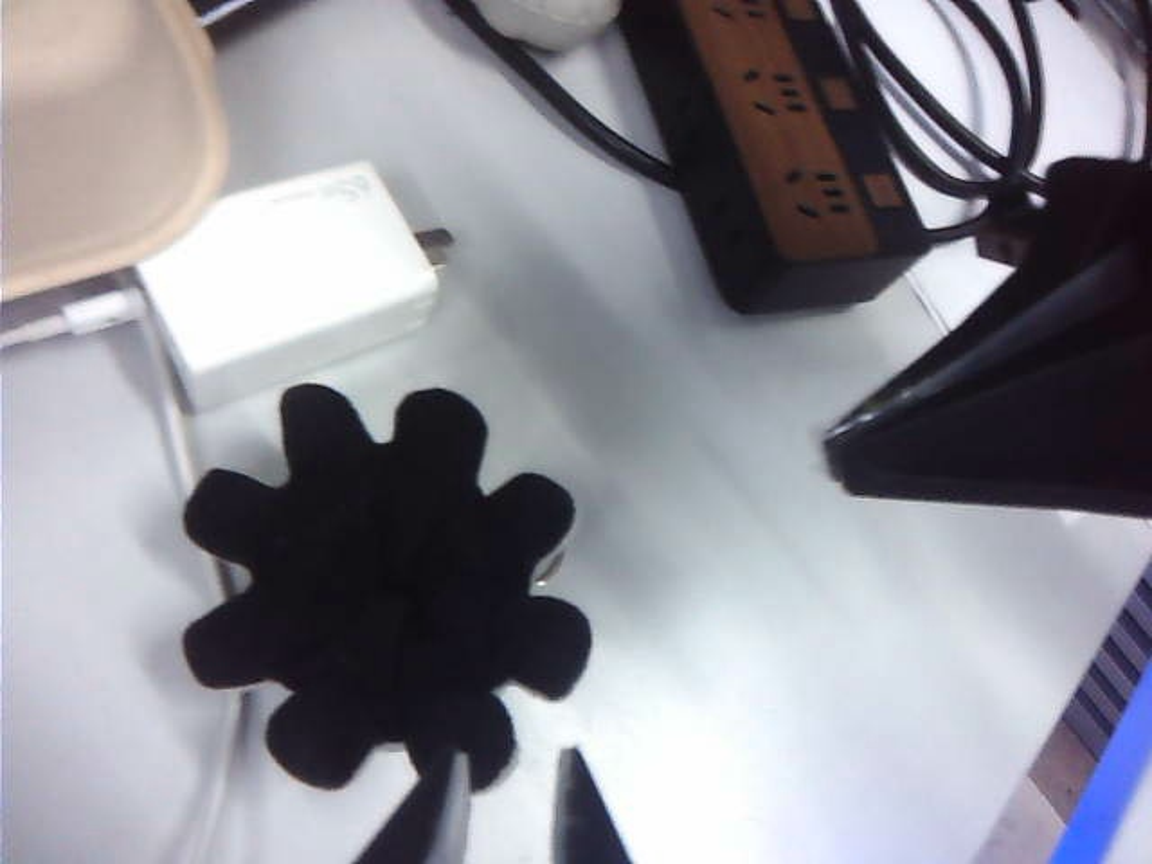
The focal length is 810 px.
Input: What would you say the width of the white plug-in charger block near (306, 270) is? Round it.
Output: 7 cm.
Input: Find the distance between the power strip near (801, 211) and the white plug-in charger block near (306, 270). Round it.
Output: 16 cm.
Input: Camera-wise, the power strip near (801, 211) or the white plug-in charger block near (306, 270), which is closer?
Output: The white plug-in charger block.
